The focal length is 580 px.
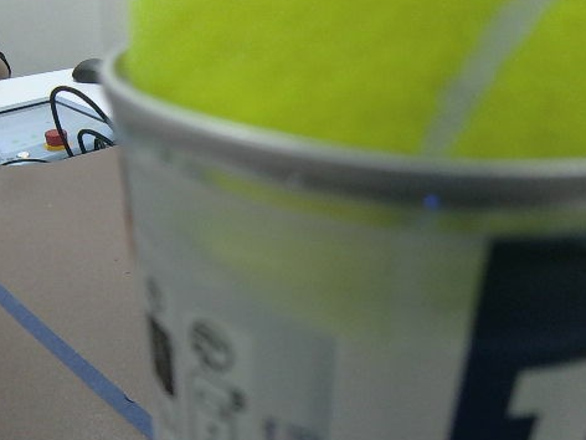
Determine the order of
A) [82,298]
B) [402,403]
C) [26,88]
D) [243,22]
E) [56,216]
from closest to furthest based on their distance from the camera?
[402,403]
[243,22]
[82,298]
[56,216]
[26,88]

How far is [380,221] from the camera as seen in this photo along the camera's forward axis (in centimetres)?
10.2

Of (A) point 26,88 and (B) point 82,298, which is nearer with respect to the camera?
(B) point 82,298

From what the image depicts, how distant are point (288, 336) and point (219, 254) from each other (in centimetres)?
2.1

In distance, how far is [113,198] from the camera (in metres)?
0.51

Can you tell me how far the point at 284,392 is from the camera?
105 millimetres

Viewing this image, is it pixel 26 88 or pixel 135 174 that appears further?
pixel 26 88

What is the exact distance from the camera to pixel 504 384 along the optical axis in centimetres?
11.1

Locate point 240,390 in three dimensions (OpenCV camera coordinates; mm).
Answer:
(-10, 33, 110)

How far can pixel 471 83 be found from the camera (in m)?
0.12

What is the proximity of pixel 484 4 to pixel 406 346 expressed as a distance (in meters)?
0.07

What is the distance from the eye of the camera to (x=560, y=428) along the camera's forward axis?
0.12 meters

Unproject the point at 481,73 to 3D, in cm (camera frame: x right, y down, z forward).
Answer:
(3.8, -2.9, 11.8)

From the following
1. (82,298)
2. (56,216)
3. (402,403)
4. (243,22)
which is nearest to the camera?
(402,403)

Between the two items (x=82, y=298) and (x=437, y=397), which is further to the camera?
(x=82, y=298)

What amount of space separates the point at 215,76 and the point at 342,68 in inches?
1.17

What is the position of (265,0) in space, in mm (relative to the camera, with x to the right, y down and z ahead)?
(-6, -46, 123)

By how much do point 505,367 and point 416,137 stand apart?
4.8 cm

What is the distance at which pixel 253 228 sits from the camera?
0.352ft

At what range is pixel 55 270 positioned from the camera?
1.330 ft

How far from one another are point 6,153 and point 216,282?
2.470 ft

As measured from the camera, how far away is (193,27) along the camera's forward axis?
13.5 cm

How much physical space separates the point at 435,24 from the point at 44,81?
1.18m
